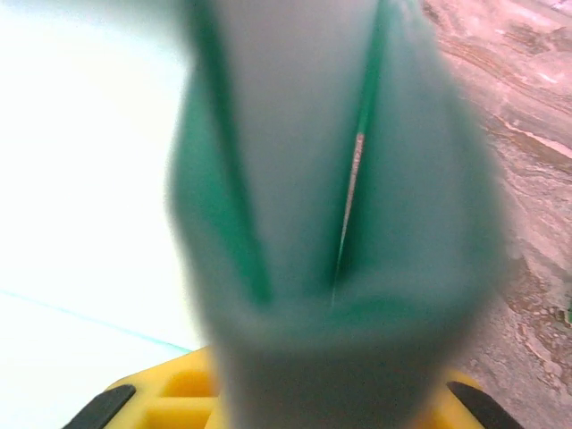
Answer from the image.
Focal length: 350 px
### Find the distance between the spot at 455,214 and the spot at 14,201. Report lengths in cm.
about 25.2 centimeters

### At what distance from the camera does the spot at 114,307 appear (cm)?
about 17.6 centimeters

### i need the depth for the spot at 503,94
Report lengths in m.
about 0.239 meters

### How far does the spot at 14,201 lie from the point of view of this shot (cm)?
about 19.3 centimeters

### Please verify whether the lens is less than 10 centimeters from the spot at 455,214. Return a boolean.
false

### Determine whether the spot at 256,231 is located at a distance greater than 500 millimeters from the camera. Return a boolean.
false

